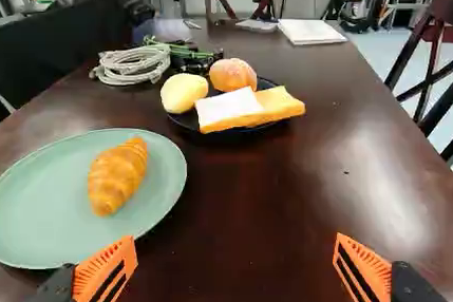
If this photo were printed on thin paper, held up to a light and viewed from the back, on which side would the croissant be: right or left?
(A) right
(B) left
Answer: (A)
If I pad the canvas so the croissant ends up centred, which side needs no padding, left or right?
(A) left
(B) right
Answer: (B)
